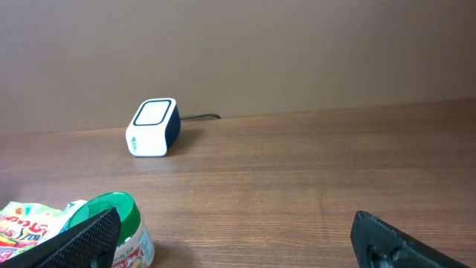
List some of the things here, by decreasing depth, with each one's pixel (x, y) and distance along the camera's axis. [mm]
- white and blue cube: [156, 124]; 488 mm
- colorful candy bag: [23, 226]; 319 mm

